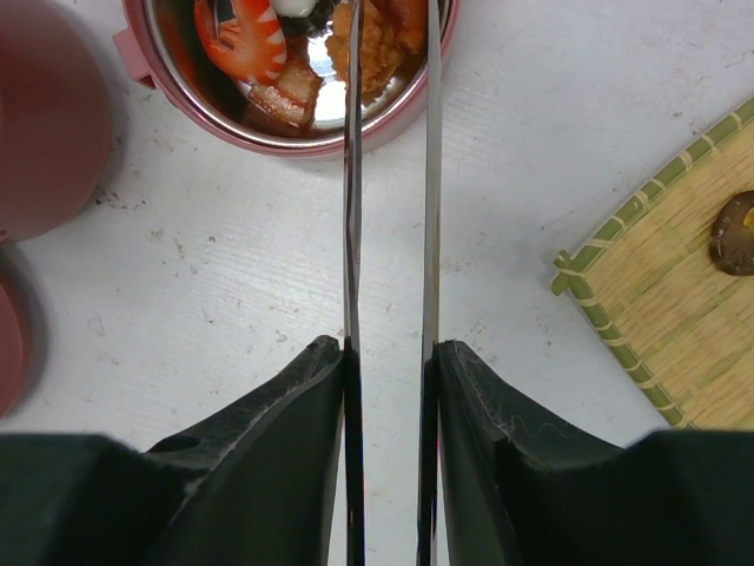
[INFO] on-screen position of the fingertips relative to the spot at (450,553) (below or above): above
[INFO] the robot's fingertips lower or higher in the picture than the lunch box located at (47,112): lower
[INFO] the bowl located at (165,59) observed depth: 227 millimeters
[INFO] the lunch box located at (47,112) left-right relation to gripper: left
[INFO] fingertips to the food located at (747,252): 227 millimeters
